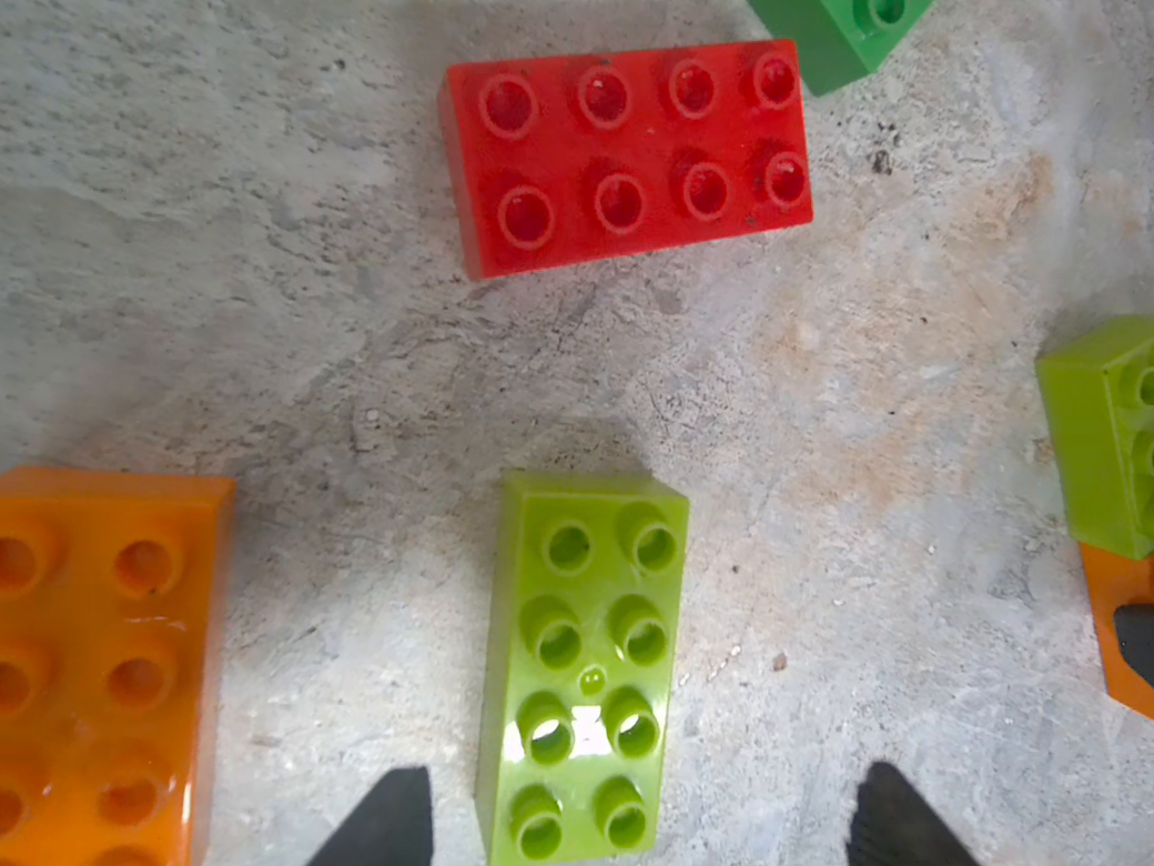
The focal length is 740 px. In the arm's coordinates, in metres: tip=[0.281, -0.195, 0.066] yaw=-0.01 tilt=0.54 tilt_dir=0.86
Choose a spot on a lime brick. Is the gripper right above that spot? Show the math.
Lime brick: pixel (595, 536)
Where the gripper would land: (573, 672)
Gap right in the picture ≈ 0.004 m
Gap up in the picture ≈ 0.022 m
Picture right, in the arm's axes = (cos(yaw), sin(yaw)) = (cos(-0.01), sin(-0.01)) = (1.000, -0.010)
Picture up, in the arm's axes = (-sin(yaw), cos(yaw)) = (0.010, 1.000)
Move = gap right · picture right + gap up · picture up = 0.004 · (1.000, -0.010) + 0.022 · (0.010, 1.000) = (0.004, 0.022) m
Target = tip + move = (0.281, -0.195) + (0.004, 0.022) = (0.285, -0.173) m
Distance to move = √(0.004² + 0.022²) = 0.022 m
Lined up (within 0.02 m)? 0.022 ≥ 0.02, so no
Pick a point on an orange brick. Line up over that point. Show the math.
Orange brick: pixel (91, 560)
Where the gripper would land: (573, 672)
Gap right in the picture ≈ -0.067 m
Gap up in the picture ≈ 0.025 m
Picture right, in the arm's axes = (cos(yaw), sin(yaw)) = (cos(-0.01), sin(-0.01)) = (1.000, -0.010)
Picture up, in the arm's axes = (-sin(yaw), cos(yaw)) = (0.010, 1.000)
Move = gap right · picture right + gap up · picture up = -0.067 · (1.000, -0.010) + 0.025 · (0.010, 1.000) = (-0.067, 0.026) m
Target = tip + move = (0.281, -0.195) + (-0.067, 0.026) = (0.214, -0.169) m
Distance to move = √((-0.067)² + 0.026²) = 0.072 m
Already lined up (within 0.02 m)? 0.072 ≥ 0.02, so no
